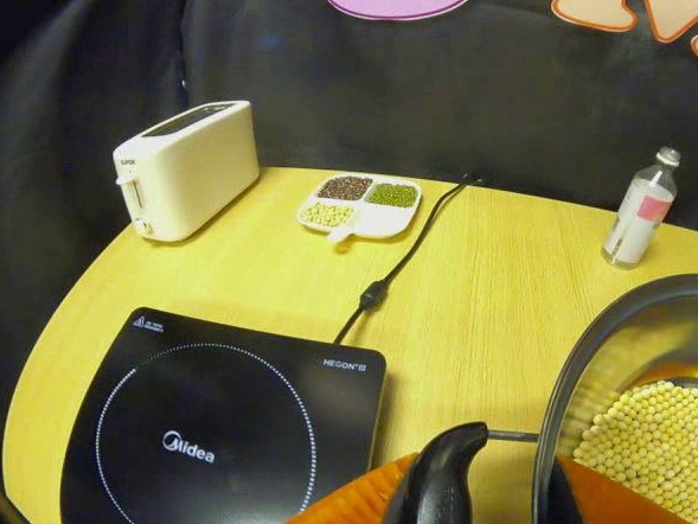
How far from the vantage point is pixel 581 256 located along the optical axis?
415 millimetres

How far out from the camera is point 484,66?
0.461 m

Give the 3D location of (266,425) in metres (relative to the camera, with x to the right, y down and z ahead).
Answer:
(-0.065, 0.119, 0.234)

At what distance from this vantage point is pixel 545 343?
319 millimetres

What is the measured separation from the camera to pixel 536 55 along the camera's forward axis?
409mm

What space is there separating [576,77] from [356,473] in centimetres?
57.0

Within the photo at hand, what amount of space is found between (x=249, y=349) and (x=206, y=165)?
1.118 ft

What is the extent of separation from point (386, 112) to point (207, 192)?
0.312 metres

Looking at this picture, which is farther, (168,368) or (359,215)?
(359,215)

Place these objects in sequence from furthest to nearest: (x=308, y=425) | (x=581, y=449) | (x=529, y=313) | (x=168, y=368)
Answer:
(x=529, y=313) → (x=168, y=368) → (x=308, y=425) → (x=581, y=449)

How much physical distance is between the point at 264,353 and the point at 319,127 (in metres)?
0.516

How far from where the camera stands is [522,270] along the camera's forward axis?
15.88 inches

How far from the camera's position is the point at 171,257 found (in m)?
0.493

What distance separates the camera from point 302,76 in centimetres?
60.1

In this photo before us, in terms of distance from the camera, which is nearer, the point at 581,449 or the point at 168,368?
the point at 581,449

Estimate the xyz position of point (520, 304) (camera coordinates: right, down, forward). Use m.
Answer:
(0.178, 0.049, 0.364)

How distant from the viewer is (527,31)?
1.274ft

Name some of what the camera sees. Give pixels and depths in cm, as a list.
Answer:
- white toaster (185,167): 46.5 cm
- wooden table (488,281): 39.6 cm
- black induction cooktop (216,442): 22.4 cm
